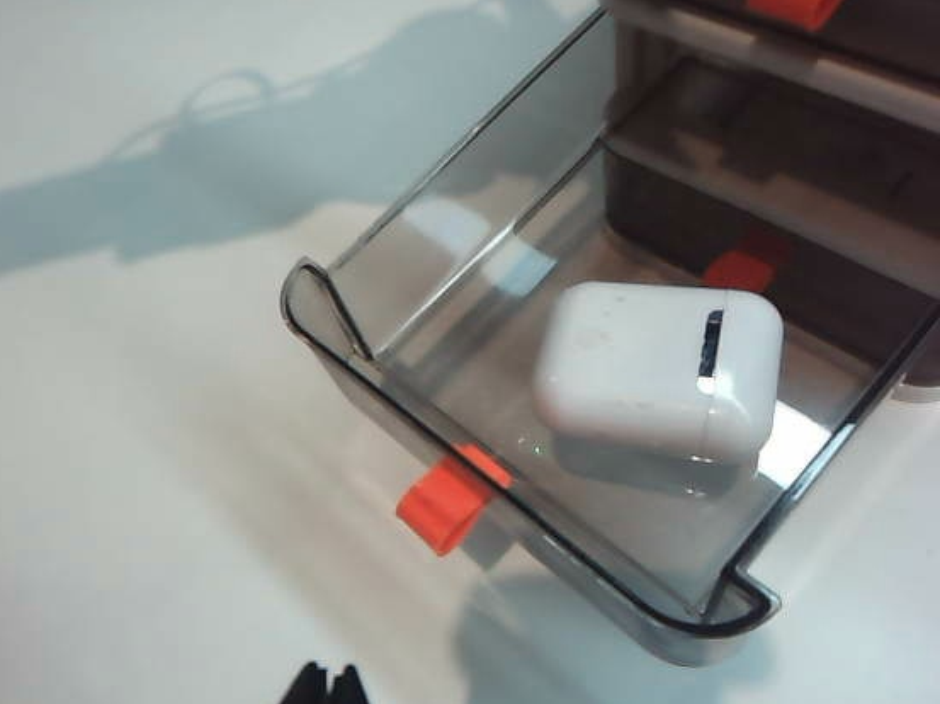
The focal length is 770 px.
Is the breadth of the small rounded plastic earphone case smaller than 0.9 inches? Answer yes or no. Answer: no
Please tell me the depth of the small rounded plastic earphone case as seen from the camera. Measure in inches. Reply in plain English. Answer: Measured from the camera, the small rounded plastic earphone case is 7.0 inches away.
